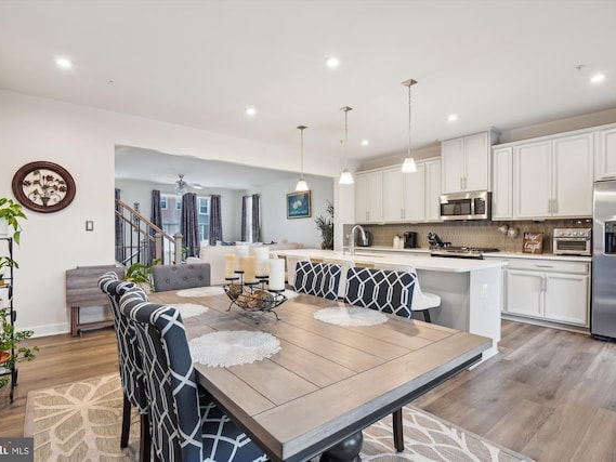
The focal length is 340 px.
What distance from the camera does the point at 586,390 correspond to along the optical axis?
253cm

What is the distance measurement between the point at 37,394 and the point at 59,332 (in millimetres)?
1635

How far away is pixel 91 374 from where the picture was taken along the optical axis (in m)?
2.71

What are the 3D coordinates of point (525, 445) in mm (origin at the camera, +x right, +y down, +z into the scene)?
(1201, 1184, 1886)

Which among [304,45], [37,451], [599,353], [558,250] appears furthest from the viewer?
[558,250]

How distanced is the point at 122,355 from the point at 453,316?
2.58 metres

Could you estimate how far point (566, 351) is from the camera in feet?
11.0

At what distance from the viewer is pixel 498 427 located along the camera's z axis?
2.05 m

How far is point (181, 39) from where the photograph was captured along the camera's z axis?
255 cm

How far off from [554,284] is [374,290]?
10.3 ft

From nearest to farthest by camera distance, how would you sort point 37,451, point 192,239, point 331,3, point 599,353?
1. point 37,451
2. point 331,3
3. point 599,353
4. point 192,239

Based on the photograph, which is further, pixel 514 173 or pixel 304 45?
pixel 514 173

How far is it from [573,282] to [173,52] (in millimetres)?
4716

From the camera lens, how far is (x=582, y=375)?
278 centimetres

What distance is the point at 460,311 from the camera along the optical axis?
9.70ft

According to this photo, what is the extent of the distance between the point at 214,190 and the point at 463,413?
9.73 metres

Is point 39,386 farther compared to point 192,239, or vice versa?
point 192,239

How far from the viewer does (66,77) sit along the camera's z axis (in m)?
3.16

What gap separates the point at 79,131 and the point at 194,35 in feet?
7.44

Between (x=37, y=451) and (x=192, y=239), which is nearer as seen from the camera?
(x=37, y=451)

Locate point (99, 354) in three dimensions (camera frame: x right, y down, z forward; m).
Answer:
(-1.96, 1.16, 3.17)

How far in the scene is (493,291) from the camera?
3.18 meters

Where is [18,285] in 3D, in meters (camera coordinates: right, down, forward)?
(-3.06, 0.57, 3.57)
